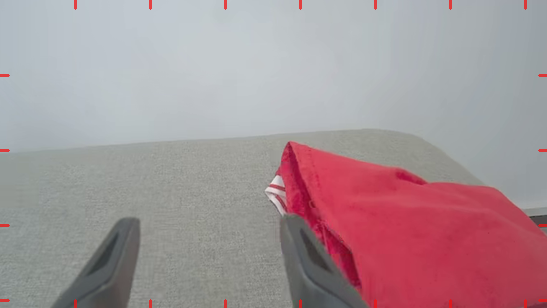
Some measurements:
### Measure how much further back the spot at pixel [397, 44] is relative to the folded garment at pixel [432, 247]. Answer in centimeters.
About 37.3 cm further away.

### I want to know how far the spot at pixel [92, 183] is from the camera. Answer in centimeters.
Looks like 32.8 cm.

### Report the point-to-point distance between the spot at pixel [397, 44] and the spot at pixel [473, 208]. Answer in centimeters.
They're about 39.9 cm apart.

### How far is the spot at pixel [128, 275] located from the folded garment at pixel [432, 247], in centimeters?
Roughly 21.0 cm in a straight line.

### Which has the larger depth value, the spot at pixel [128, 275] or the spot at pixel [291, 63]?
The spot at pixel [291, 63] is further away.

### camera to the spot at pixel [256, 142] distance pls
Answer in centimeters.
That's 44.5 cm.

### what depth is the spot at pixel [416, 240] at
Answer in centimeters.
Depth: 24.0 cm.

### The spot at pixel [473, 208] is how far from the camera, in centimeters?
27.1 cm from the camera.

